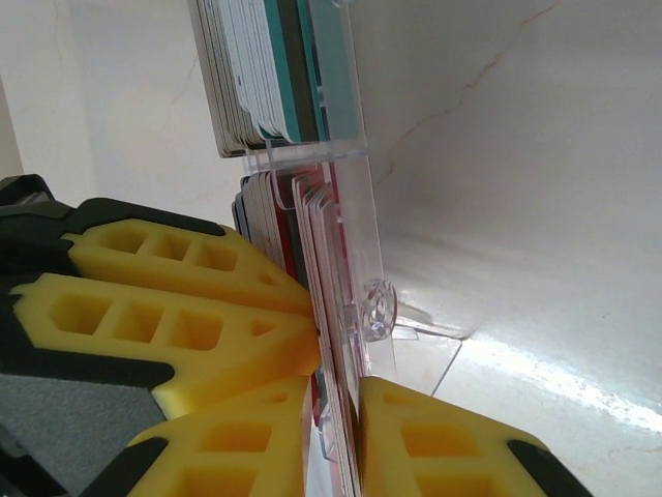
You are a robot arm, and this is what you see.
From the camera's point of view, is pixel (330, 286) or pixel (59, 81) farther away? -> Pixel (59, 81).
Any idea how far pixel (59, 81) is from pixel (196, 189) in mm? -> 232 mm.
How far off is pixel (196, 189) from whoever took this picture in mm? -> 309 mm.
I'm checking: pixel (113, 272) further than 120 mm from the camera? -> No.
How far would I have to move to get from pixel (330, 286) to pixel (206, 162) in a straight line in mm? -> 228 mm.
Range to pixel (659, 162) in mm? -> 139 mm.
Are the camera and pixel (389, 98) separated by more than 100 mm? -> Yes.
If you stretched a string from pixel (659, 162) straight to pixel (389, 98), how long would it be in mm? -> 109 mm.
